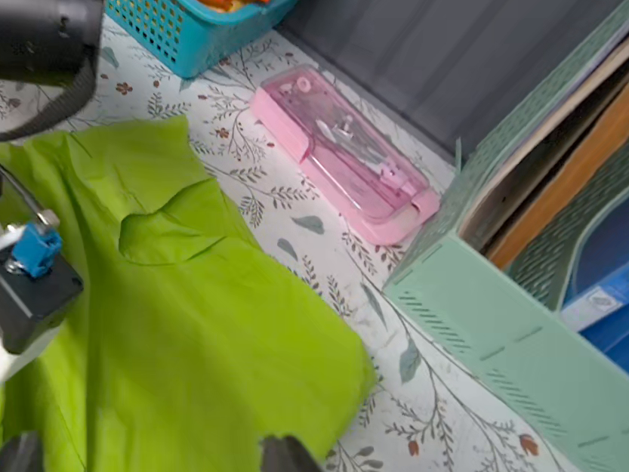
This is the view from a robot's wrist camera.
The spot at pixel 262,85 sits 53.5 cm from the camera.
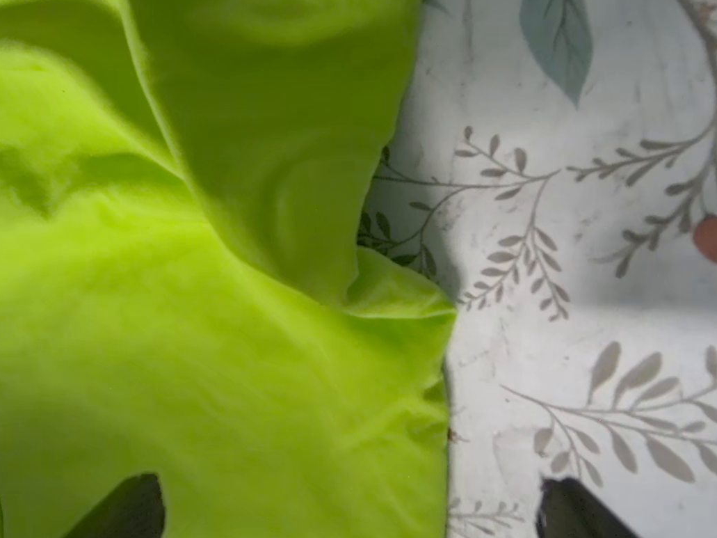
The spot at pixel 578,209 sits 11.9 cm from the camera.
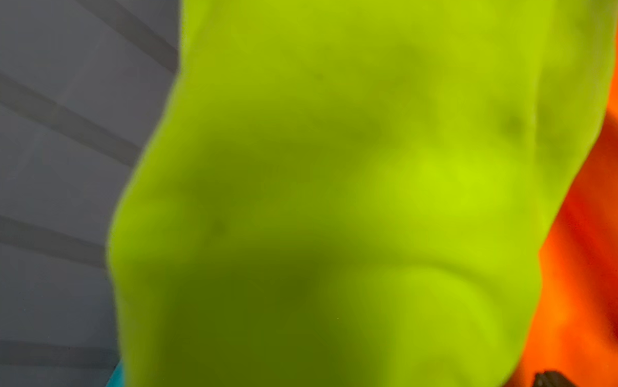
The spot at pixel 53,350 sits 21.6 cm from the camera.
